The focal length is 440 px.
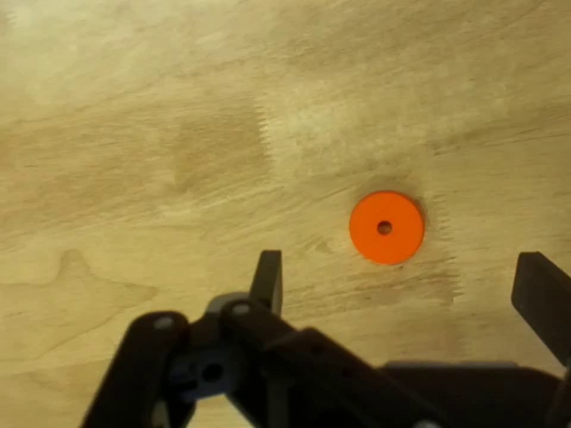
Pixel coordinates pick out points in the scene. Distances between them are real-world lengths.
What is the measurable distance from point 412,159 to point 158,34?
0.500ft

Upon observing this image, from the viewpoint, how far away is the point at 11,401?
11.85 inches

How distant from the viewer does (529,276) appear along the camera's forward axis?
0.144m

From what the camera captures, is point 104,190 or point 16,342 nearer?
point 104,190

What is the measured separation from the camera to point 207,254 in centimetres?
25.1

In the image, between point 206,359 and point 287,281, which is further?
point 287,281

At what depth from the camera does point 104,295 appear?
0.272 meters

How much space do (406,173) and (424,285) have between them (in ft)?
0.193

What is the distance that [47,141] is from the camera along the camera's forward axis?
10.63 inches

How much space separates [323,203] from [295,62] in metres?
0.074

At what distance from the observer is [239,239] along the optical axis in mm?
245

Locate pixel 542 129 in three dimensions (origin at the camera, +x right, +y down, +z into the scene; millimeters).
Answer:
(122, -40, 199)

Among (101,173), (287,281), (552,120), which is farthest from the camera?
(101,173)

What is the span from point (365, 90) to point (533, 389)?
0.543 feet

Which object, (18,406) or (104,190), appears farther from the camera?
(18,406)

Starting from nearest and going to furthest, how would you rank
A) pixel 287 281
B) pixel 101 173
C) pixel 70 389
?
pixel 287 281, pixel 101 173, pixel 70 389

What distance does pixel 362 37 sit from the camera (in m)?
0.216

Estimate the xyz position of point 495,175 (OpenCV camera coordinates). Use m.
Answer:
(0.103, -0.019, 0.207)

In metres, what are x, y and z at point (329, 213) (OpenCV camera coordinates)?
(0.023, 0.000, 0.230)

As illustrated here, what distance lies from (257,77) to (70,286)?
17.1 cm

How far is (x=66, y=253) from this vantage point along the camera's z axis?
0.276 meters

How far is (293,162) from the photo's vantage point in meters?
0.232

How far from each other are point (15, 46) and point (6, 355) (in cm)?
19.5
